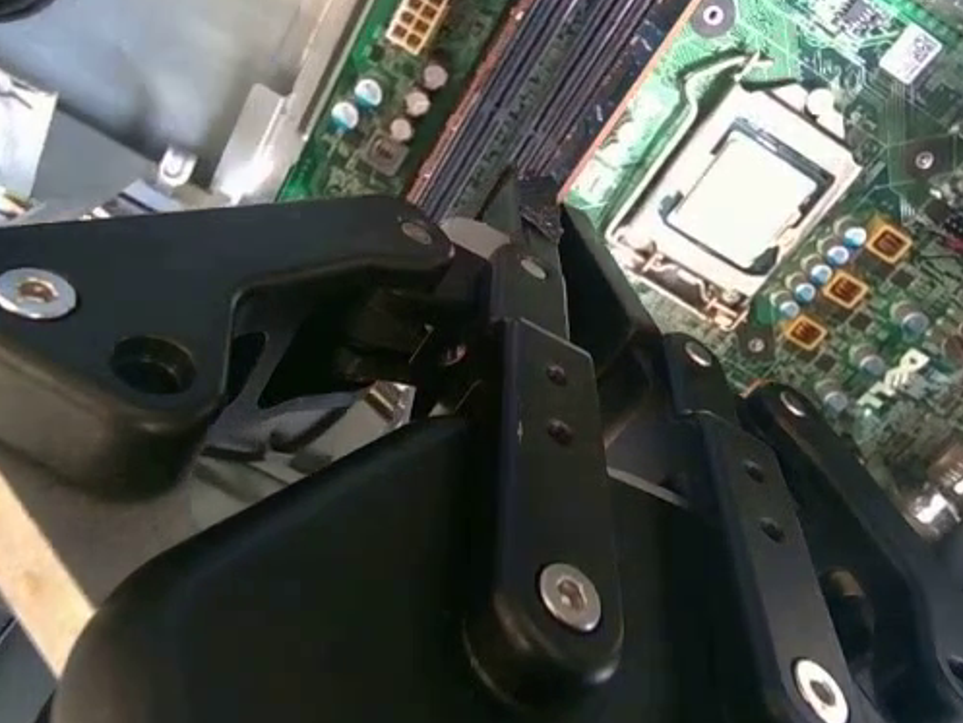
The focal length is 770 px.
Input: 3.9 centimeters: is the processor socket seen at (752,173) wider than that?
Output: yep
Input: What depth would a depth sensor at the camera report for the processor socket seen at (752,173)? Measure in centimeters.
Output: 22.0 centimeters, roughly.
